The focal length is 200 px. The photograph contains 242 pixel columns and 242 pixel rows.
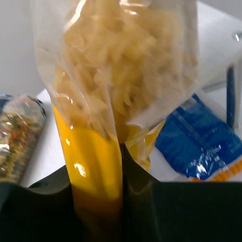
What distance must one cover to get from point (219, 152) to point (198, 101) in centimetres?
12.6

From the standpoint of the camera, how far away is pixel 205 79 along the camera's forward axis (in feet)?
0.797

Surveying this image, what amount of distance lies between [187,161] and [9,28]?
45.8 cm

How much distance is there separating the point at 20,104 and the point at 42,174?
0.233m

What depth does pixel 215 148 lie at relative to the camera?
16.91 inches

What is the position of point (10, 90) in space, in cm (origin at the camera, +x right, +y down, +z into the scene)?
(-29.7, -8.2, 52.0)

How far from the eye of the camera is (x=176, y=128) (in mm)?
465

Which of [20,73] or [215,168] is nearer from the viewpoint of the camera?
[215,168]

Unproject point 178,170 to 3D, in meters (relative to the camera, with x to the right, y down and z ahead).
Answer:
(0.027, 0.023, 0.092)

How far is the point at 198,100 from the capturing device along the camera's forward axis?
0.477 metres

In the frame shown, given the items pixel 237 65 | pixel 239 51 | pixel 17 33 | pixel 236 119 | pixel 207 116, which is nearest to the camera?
pixel 239 51

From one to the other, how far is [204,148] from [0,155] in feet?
1.267

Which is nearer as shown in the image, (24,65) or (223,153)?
(223,153)

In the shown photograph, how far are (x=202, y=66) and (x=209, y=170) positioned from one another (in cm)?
25.8

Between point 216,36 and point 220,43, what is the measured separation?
0.046 ft

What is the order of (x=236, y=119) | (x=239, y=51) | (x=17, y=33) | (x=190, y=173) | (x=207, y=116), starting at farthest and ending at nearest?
(x=207, y=116) > (x=236, y=119) > (x=17, y=33) > (x=239, y=51) > (x=190, y=173)

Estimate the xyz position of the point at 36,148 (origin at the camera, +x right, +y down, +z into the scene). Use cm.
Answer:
(-14.0, 4.6, 32.5)

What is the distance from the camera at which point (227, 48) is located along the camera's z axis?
0.812 ft

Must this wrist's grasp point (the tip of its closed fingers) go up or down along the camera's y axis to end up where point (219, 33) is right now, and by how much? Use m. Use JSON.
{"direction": "up", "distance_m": 0.133}

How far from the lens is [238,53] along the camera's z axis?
0.237 m

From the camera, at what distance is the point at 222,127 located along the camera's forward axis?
44.3cm

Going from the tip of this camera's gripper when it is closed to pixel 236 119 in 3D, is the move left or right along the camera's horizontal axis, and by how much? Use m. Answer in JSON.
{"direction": "right", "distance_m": 0.254}

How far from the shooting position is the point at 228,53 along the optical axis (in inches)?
9.57

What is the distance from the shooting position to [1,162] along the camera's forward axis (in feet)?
0.892

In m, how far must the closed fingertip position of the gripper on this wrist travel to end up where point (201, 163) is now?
0.340

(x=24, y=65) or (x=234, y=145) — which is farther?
(x=24, y=65)

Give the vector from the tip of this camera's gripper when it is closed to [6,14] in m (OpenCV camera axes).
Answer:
(-0.203, -0.218, 0.212)
